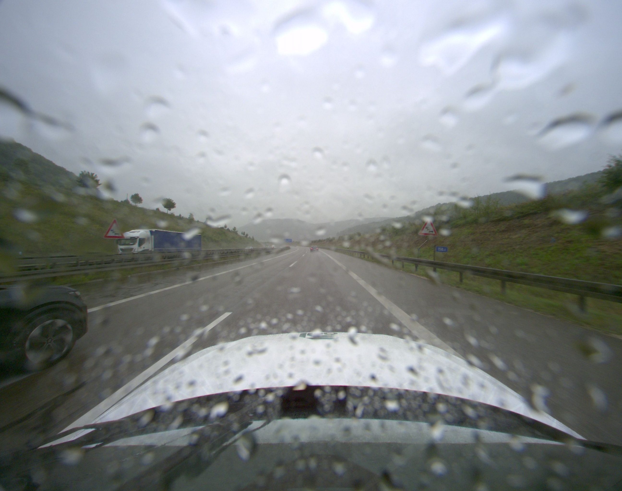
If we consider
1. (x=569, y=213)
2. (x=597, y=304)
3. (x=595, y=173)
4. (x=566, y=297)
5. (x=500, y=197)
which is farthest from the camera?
(x=500, y=197)

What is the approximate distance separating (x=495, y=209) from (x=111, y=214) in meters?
74.6

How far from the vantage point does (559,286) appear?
5.15m

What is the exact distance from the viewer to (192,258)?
19389mm

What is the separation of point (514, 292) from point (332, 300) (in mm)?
5977

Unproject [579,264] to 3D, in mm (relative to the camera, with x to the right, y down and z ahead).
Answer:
(9373, 705, 8268)

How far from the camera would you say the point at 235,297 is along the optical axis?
22.7ft

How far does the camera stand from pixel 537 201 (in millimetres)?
14744

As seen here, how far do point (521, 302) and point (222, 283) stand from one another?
9.77 m

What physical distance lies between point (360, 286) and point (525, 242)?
31.7ft

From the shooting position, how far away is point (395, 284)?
8.80 metres

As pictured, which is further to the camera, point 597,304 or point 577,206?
point 577,206

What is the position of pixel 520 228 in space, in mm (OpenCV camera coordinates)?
(11966, -882, 13601)

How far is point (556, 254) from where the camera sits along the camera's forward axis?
31.5 ft

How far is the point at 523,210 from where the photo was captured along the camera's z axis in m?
15.1

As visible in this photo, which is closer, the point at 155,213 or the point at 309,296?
the point at 309,296

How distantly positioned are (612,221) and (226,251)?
28.7 meters

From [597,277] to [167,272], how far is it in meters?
21.0

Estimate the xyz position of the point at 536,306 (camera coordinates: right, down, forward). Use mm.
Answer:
(5197, 1450, 5467)

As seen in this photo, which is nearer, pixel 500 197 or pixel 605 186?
pixel 605 186

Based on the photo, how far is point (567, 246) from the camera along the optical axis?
960 centimetres

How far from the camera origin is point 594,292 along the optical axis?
14.7ft

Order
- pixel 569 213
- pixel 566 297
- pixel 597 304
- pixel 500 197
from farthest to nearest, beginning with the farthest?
pixel 500 197 → pixel 569 213 → pixel 566 297 → pixel 597 304
